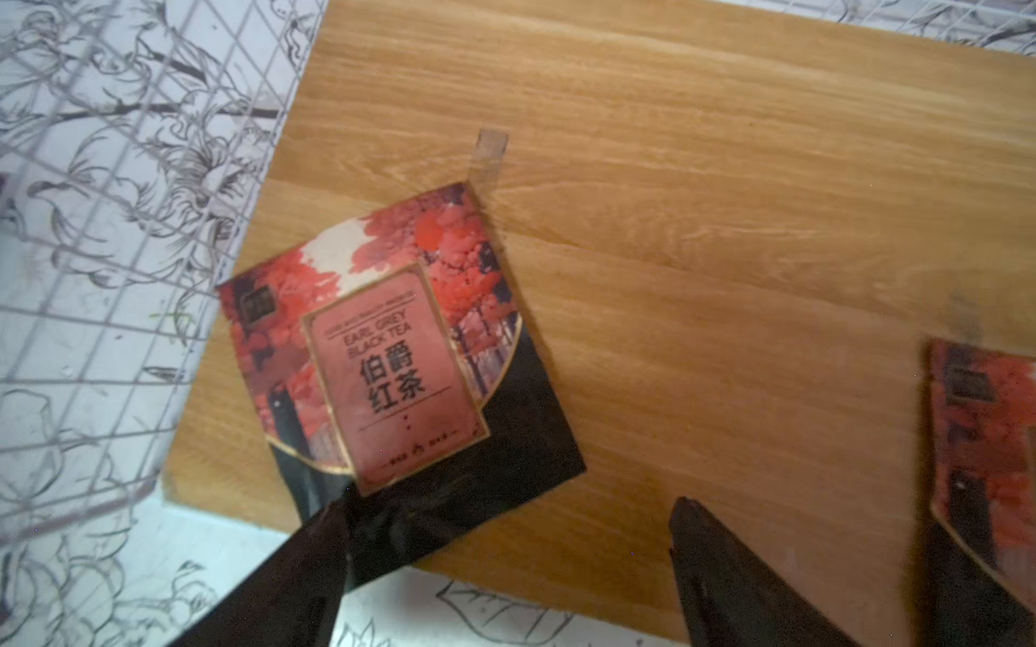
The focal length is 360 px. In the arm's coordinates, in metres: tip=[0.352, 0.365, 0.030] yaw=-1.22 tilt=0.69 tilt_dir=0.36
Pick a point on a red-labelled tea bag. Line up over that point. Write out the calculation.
Red-labelled tea bag: at (393, 369)
Spot straight below the gripper: (511, 519)
Error right in the picture ≈ -0.033 m
Error up in the picture ≈ 0.038 m
Picture right, in the arm's axes = (cos(yaw), sin(yaw)) = (cos(-1.22), sin(-1.22)) = (0.344, -0.939)
Picture up, in the arm's axes = (-sin(yaw), cos(yaw)) = (0.939, 0.344)
Move = error right · picture right + error up · picture up = -0.033 · (0.344, -0.939) + 0.038 · (0.939, 0.344) = (0.024, 0.044) m
New position = tip + move = (0.352, 0.365) + (0.024, 0.044) = (0.376, 0.409) m
Distance to move = √(0.024² + 0.044²) = 0.050 m
Lined up before the move (within 0.02 m)? 0.050 ≥ 0.02, so no
